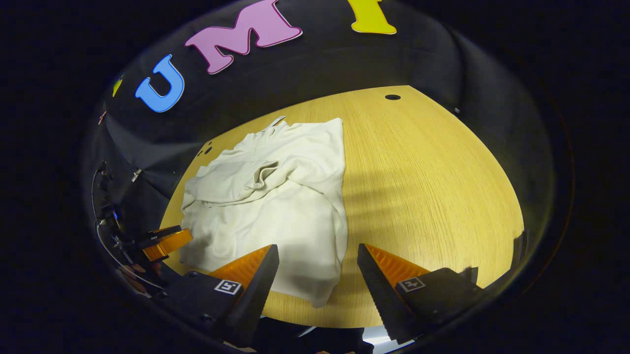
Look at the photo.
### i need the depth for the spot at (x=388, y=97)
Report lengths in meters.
Its depth is about 0.460 m.

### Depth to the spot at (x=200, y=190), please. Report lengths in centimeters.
About 35.3 cm.

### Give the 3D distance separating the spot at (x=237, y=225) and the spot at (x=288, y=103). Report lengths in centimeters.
Just about 60.4 cm.

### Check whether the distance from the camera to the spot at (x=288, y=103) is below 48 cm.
No.

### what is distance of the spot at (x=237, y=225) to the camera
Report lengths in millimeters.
The spot at (x=237, y=225) sits about 298 mm away.

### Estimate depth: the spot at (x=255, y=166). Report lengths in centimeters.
37.8 cm.

